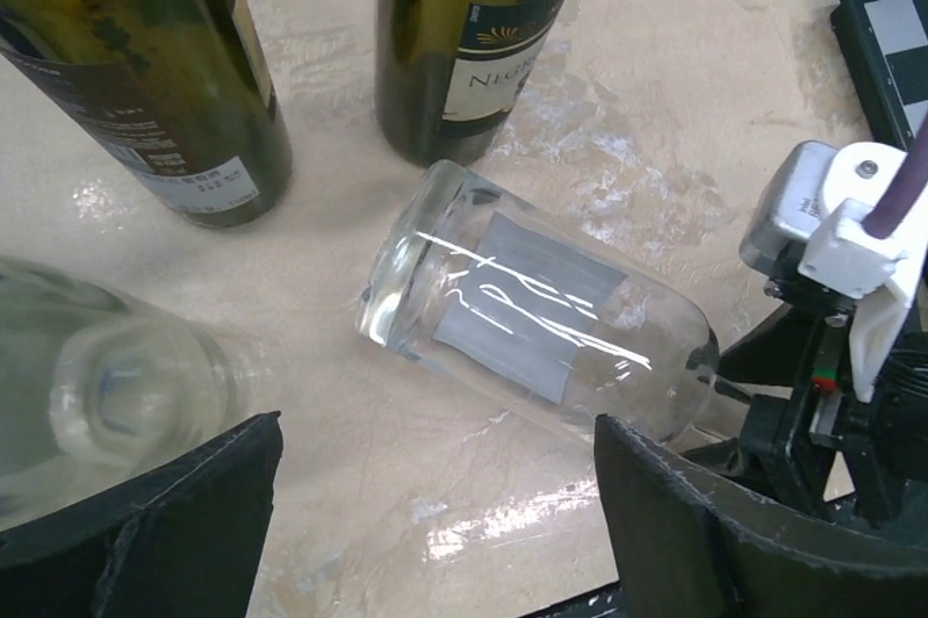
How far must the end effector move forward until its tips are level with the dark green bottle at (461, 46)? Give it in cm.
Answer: 14.0 cm.
